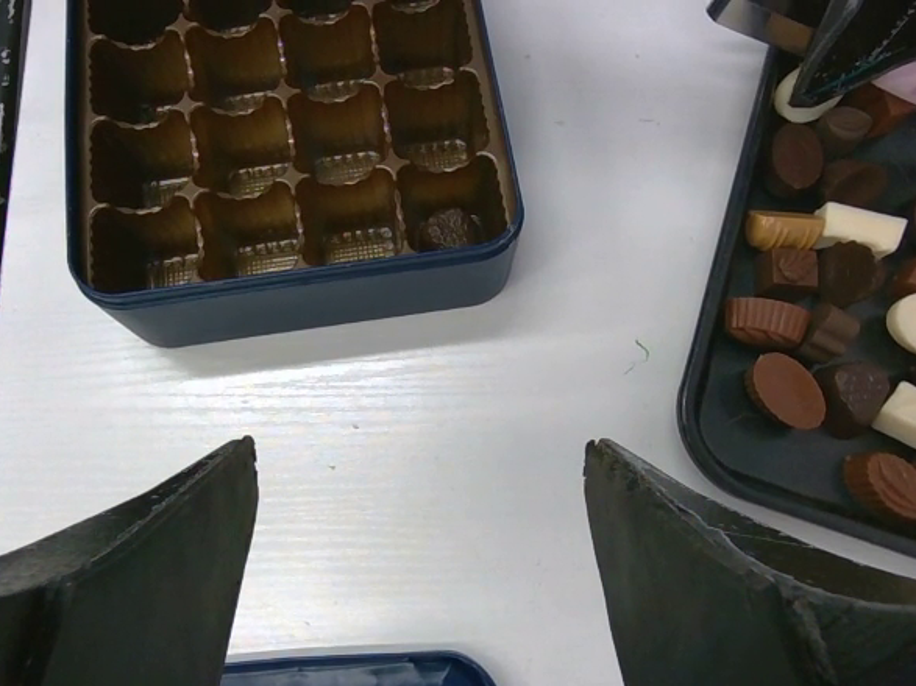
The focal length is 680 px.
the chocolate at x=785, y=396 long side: 0.038 m
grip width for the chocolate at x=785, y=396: 0.026 m
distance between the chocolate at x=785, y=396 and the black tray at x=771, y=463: 0.031 m
